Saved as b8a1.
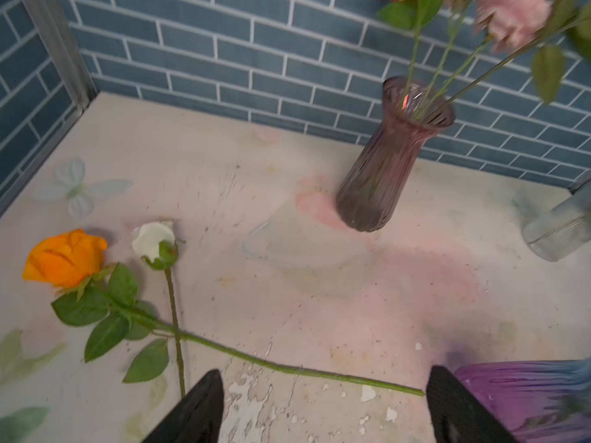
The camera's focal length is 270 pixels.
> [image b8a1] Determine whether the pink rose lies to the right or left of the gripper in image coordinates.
Right
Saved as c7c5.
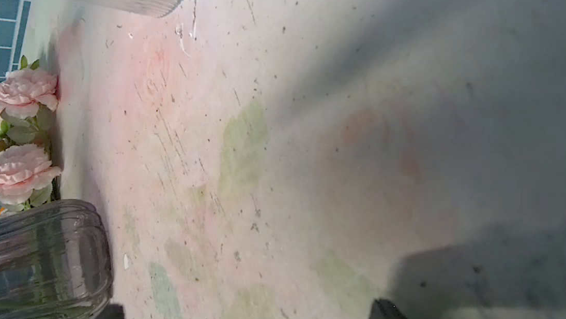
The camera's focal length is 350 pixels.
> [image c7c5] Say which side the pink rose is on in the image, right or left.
Left
